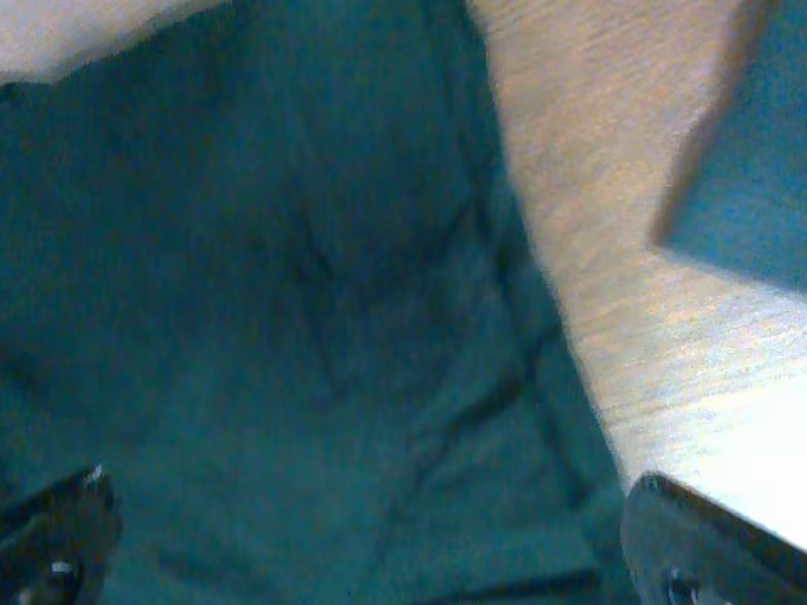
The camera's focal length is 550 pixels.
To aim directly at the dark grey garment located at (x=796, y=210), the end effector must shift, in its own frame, up.
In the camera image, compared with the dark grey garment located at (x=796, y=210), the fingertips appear lower.
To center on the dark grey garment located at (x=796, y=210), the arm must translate right.
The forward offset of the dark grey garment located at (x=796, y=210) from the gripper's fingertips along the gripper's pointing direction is 75 mm.
